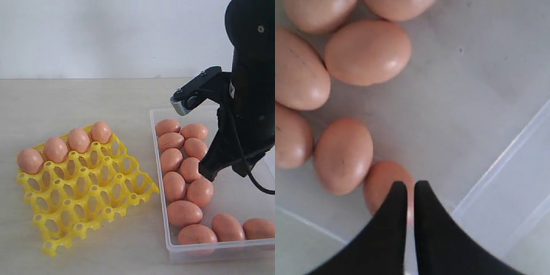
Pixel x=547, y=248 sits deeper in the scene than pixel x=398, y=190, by 22.3 centimetres.
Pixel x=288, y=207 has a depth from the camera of 25.6 centimetres.
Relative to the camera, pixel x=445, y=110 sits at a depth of 24.6 centimetres.
